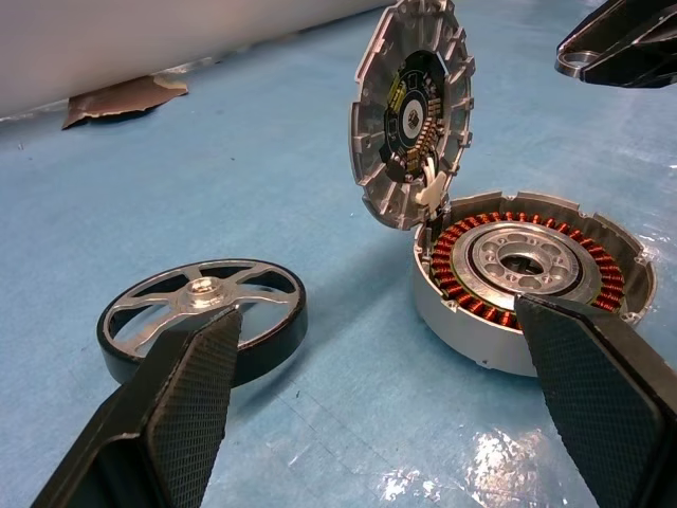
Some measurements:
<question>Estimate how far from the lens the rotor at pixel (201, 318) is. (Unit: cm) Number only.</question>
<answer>8.8</answer>
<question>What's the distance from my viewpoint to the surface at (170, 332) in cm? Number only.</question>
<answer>8.2</answer>
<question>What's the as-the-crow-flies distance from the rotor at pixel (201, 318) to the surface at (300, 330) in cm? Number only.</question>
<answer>8.5</answer>
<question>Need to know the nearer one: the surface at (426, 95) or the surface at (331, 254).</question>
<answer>surface at (426, 95)</answer>
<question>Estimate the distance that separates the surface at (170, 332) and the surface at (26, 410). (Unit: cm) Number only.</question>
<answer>13.8</answer>
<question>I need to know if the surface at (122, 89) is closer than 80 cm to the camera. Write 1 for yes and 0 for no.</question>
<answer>1</answer>
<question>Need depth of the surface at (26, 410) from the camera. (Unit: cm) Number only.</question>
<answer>16.9</answer>
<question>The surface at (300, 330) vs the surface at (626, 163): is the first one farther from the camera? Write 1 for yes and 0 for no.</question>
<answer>0</answer>
